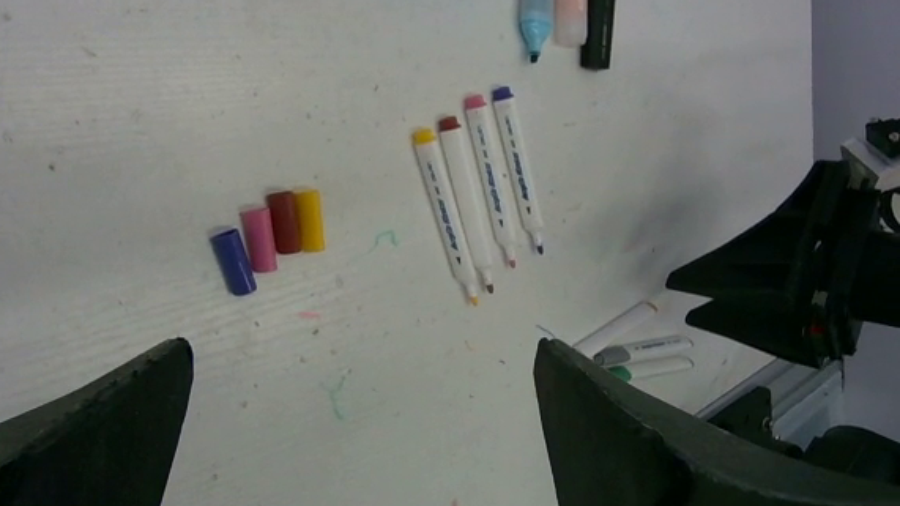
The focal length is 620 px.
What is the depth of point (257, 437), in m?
0.307
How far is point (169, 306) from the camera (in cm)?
27.7
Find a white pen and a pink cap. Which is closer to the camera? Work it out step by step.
White pen: at (429, 152), depth: about 34.5 cm
Pink cap: at (257, 223), depth: about 29.0 cm
Depths: 29.0 < 34.5
Answer: pink cap
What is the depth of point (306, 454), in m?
0.324
